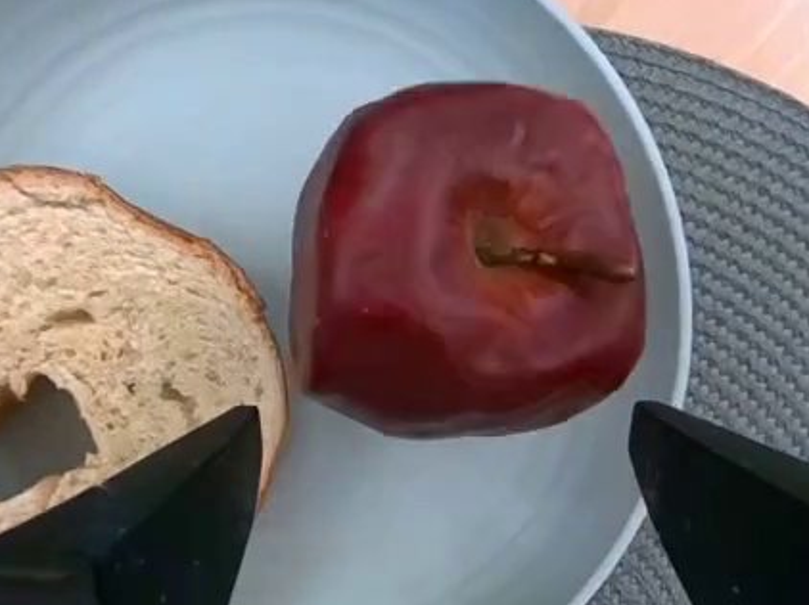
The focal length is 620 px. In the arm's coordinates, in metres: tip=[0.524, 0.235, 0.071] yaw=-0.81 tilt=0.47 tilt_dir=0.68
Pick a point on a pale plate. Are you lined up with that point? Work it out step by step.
Pale plate: at (436, 548)
Going straight down, the gripper lands at: (411, 424)
Offset right in the image ~ 0.006 m
Offset up in the image ~ -0.032 m
Image right, in the arm's axes = (cos(yaw), sin(yaw)) = (cos(-0.81), sin(-0.81)) = (0.689, -0.724)
Image up, in the arm's axes = (-sin(yaw), cos(yaw)) = (0.724, 0.689)
Move = offset right * image right + offset up * image up = 0.006 * (0.689, -0.724) + (-0.032) * (0.724, 0.689) = (-0.019, -0.026) m
Target = tip + move = (0.524, 0.235) + (-0.019, -0.026) = (0.505, 0.209) m
Length of the move = sqrt((-0.019)**2 + (-0.026)**2) = 0.032 m
Lined up (within 0.02 m)? 0.032 >= 0.02, so no
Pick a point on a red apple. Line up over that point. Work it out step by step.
Red apple: at (466, 290)
Going straight down, the gripper lands at: (411, 424)
Offset right in the image ~ 0.002 m
Offset up in the image ~ 0.022 m
Image right, in the arm's axes = (cos(yaw), sin(yaw)) = (cos(-0.81), sin(-0.81)) = (0.689, -0.724)
Image up, in the arm's axes = (-sin(yaw), cos(yaw)) = (0.724, 0.689)
Move = offset right * image right + offset up * image up = 0.002 * (0.689, -0.724) + 0.022 * (0.724, 0.689) = (0.017, 0.014) m
Target = tip + move = (0.524, 0.235) + (0.017, 0.014) = (0.541, 0.249) m
Length of the move = sqrt(0.017**2 + 0.014**2) = 0.022 m
Lined up before the move (within 0.02 m)? 0.022 >= 0.02, so no
